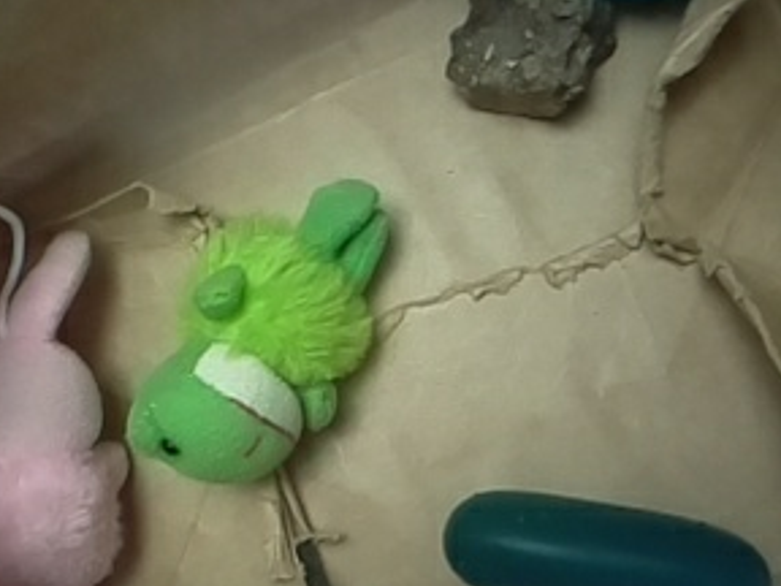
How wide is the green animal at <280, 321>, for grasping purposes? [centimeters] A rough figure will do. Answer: 4
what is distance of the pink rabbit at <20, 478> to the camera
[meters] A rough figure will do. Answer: 0.20
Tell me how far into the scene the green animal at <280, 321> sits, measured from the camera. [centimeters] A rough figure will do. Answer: 19
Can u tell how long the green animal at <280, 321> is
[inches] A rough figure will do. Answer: 3
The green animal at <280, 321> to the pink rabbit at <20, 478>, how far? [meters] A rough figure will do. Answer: 0.07
